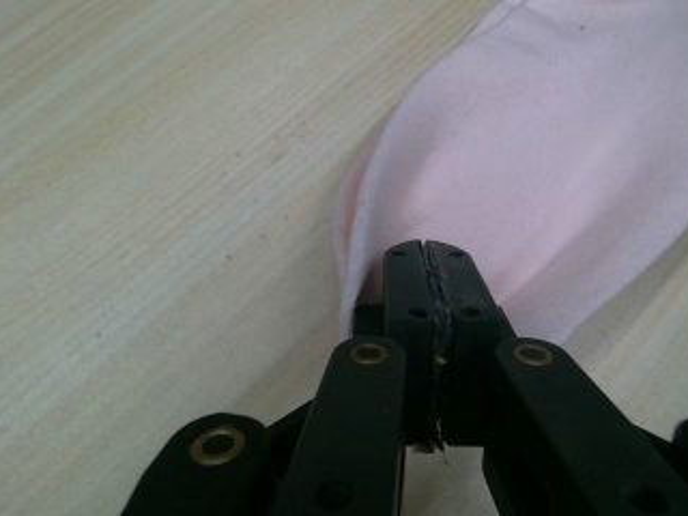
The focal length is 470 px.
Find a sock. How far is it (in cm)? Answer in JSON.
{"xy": [572, 138], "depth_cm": 11.7}
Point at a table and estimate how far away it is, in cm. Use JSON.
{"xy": [121, 194], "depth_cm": 11.8}
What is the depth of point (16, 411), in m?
0.101
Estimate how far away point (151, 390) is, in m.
0.105
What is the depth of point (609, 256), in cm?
10.4
